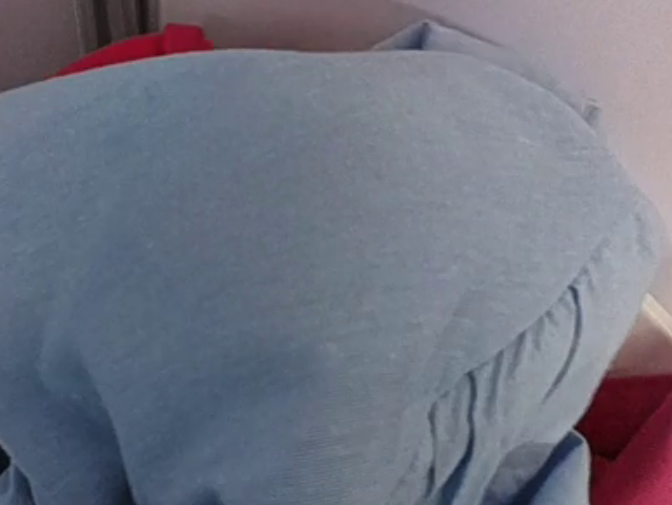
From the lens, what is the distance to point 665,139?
235 mm

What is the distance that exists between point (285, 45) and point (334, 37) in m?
0.026

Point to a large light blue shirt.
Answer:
(270, 332)

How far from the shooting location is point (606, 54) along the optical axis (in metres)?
0.218

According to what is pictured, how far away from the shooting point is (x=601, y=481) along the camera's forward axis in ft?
0.685

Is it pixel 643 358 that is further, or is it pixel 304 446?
pixel 643 358

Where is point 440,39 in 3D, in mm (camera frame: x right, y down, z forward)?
(44, -87, 228)

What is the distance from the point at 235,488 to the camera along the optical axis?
0.075m

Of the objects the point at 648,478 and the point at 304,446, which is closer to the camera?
the point at 304,446

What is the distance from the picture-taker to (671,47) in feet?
0.667

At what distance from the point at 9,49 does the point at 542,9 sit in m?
0.231

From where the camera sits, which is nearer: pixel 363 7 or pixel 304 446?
pixel 304 446

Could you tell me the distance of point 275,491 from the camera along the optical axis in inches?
2.92

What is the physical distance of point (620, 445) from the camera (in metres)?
0.231

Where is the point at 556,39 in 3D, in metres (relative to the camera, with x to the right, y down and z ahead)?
(0.093, -0.088, 0.222)

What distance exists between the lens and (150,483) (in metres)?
0.081

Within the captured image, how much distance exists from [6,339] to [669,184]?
276mm

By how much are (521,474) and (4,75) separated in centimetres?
25.7
